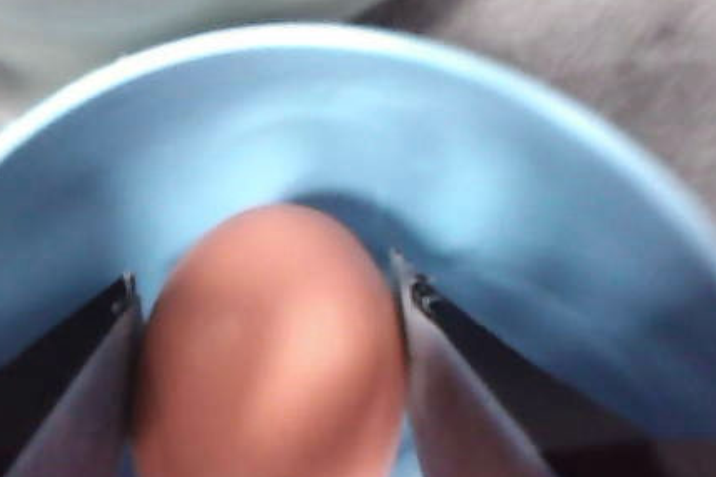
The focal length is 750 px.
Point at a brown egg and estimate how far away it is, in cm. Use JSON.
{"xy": [274, 361], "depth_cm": 10.3}
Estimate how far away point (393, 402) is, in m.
0.11
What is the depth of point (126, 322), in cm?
11.4
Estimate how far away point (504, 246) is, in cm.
12.7
